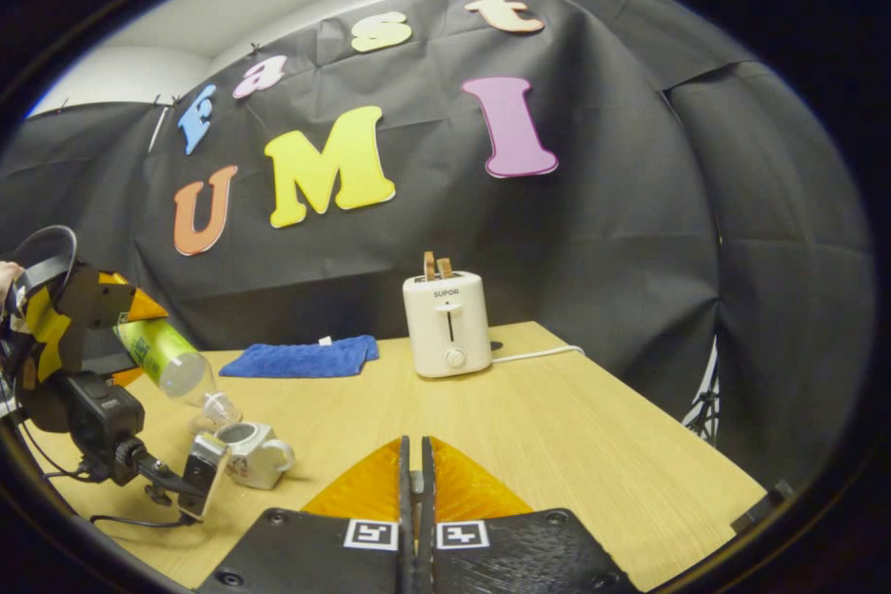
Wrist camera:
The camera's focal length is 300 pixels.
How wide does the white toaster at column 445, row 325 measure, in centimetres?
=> Approximately 11.9 centimetres.
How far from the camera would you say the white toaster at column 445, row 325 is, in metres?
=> Approximately 0.438 metres.
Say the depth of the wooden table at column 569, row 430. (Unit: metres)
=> Approximately 0.258 metres.
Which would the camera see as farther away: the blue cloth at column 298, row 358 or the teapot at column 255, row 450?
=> The blue cloth.
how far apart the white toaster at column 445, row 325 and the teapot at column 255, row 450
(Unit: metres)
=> Approximately 0.314 metres.
